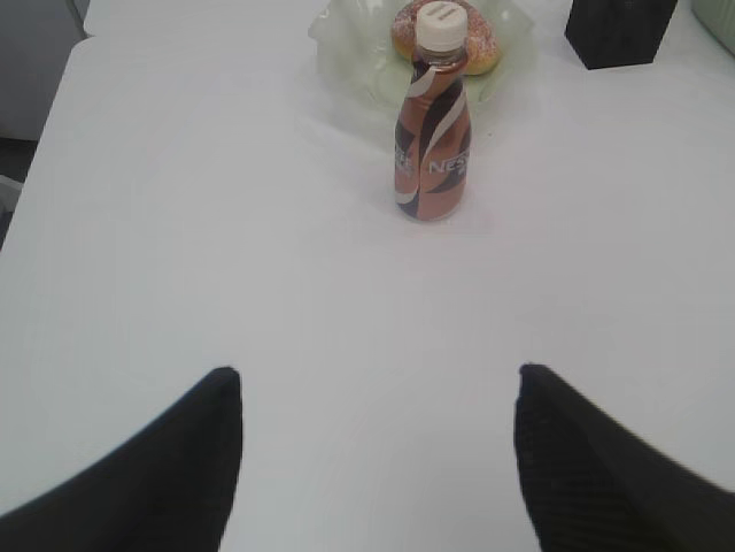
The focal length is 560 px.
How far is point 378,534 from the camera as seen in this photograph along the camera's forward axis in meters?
0.319

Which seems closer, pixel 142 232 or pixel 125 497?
pixel 125 497

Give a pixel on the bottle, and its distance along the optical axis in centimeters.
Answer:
(433,128), 39.4 centimeters

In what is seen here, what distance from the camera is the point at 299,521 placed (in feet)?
1.063

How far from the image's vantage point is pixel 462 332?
1.306 feet

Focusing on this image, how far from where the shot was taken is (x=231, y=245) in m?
0.452

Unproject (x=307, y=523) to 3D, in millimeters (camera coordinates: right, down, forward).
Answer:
(-35, 151, 323)

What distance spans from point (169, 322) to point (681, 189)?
427 mm

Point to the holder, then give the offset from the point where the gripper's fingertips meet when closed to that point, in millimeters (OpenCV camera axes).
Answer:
(619,28), offset (243, -254, 435)

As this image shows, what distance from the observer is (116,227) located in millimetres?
469

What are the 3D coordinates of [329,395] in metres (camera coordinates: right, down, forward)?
(-0.026, 0.090, 0.370)

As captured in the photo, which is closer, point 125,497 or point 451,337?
point 125,497

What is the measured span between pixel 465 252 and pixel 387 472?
0.590ft

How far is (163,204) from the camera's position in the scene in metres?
0.484

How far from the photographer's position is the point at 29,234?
0.467 meters

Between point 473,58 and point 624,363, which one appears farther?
point 473,58

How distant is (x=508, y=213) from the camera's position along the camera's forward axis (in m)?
0.468

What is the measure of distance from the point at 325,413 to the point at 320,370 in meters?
0.030

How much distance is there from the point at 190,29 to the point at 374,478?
1.792 feet
